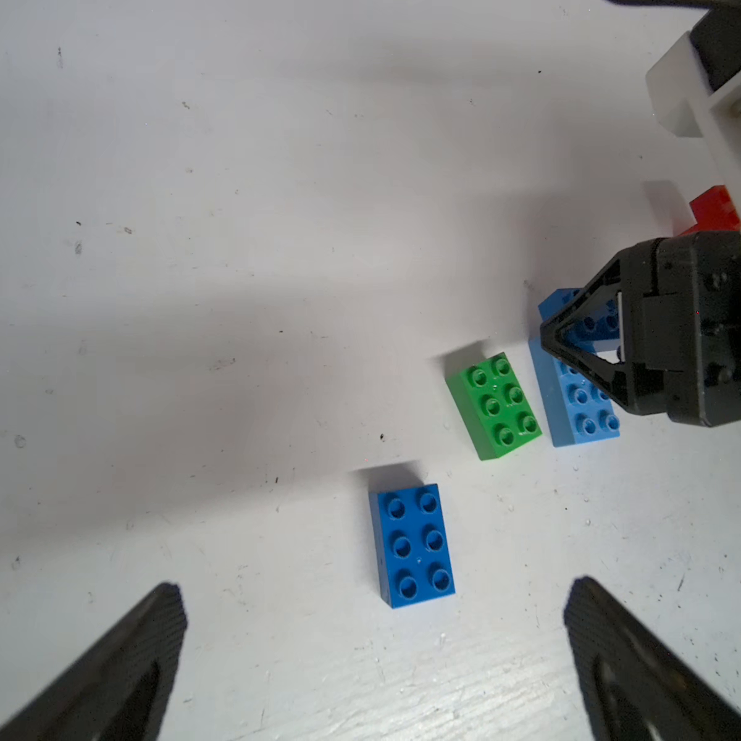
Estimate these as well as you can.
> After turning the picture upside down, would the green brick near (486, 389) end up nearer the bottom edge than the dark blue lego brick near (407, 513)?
Yes
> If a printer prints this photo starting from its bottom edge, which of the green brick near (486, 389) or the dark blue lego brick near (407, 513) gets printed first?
The dark blue lego brick
